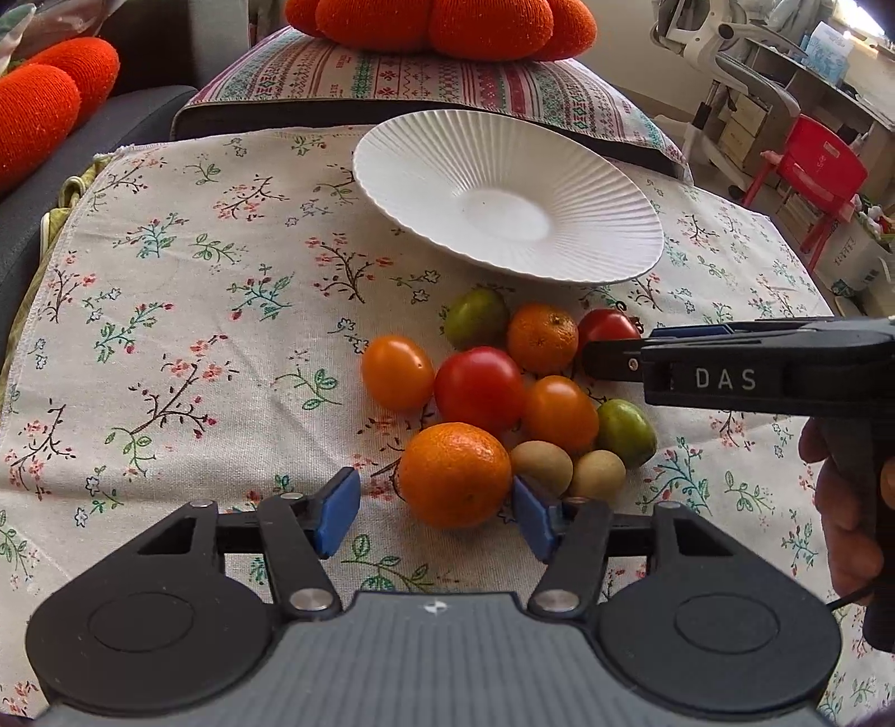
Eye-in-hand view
Prompt: Suppose the floral cloth at x=218, y=286 moved straight down the image without any sideways drift. Would it end up in the left half of the frame?
Response: yes

Prompt: Hit the floral cloth at x=218, y=286 from its right side, as seen in the image: would it move toward the picture's middle?
Response: no

